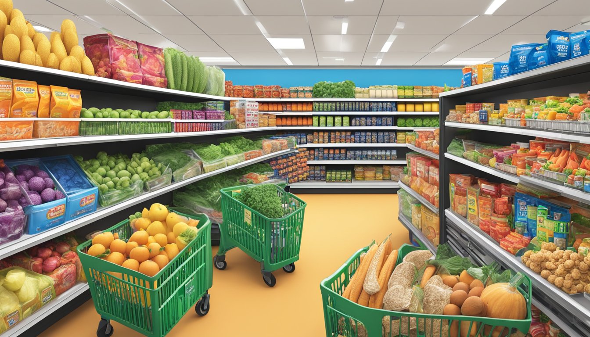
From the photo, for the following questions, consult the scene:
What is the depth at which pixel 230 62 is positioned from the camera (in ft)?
30.9

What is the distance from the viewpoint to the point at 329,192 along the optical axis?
755cm

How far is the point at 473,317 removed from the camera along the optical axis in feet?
4.09

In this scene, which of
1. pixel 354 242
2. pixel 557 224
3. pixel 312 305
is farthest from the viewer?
pixel 354 242

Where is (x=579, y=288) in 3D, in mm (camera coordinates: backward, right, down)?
(-1602, 1292, 547)

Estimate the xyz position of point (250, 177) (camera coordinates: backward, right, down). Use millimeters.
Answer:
(-5270, -665, 141)

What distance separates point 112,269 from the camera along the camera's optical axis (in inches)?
81.3

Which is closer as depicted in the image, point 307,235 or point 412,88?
point 307,235

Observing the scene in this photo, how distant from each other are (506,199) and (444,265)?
1.15 m

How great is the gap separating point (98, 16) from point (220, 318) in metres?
5.41

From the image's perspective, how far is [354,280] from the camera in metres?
1.51

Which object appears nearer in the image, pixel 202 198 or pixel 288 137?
pixel 202 198

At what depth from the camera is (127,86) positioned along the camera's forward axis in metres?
3.19

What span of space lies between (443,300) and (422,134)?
126 inches

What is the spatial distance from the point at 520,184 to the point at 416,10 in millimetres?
3946

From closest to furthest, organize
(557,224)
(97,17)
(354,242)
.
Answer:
(557,224), (354,242), (97,17)

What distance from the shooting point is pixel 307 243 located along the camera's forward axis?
170 inches

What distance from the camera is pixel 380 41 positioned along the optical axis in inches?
280

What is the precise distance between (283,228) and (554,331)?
1975 mm

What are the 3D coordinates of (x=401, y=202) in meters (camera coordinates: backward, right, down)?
(-4.65, 1.40, 0.45)

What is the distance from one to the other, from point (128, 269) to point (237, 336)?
93cm

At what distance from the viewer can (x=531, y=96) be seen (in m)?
2.77

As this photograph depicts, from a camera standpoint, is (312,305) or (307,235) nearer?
(312,305)
